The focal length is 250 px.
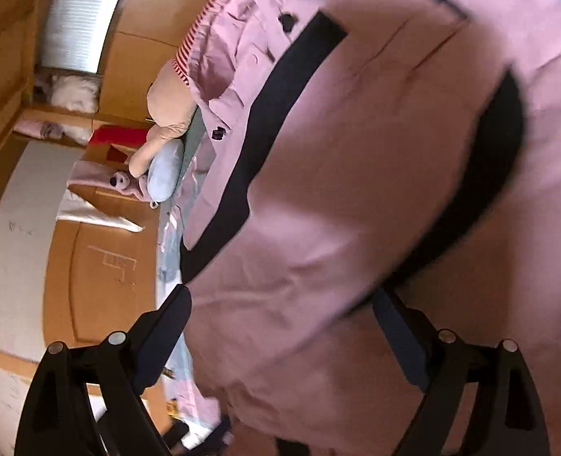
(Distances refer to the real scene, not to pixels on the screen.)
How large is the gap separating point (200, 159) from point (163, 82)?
0.431 meters

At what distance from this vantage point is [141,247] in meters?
0.832

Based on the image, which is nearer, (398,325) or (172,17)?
(398,325)

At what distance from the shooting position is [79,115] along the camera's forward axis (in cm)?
84.3

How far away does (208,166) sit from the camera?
1.809 feet

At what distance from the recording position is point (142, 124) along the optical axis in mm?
1081

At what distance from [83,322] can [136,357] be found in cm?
85.3

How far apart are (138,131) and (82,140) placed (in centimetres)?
35.2

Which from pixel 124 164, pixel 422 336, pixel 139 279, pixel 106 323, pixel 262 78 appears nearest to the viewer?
pixel 422 336

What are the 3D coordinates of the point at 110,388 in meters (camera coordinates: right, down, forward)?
(-0.046, 0.044, 0.046)

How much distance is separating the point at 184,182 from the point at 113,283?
1.434 feet

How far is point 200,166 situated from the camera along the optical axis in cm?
61.1

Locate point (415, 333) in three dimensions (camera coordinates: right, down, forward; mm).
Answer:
(48, 38, 74)

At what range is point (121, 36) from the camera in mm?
650

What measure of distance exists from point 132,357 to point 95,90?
1.340 metres

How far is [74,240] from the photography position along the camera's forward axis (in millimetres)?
686

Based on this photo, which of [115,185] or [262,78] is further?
[115,185]

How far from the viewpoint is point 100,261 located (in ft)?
2.360

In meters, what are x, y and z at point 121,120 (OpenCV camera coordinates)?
(-0.808, -0.536, 0.995)

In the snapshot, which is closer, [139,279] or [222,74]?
[222,74]

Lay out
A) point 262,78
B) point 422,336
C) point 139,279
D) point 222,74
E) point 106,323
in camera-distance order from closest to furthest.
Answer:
1. point 422,336
2. point 262,78
3. point 222,74
4. point 106,323
5. point 139,279

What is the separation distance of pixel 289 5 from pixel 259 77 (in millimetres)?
97

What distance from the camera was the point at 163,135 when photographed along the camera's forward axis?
84.1cm
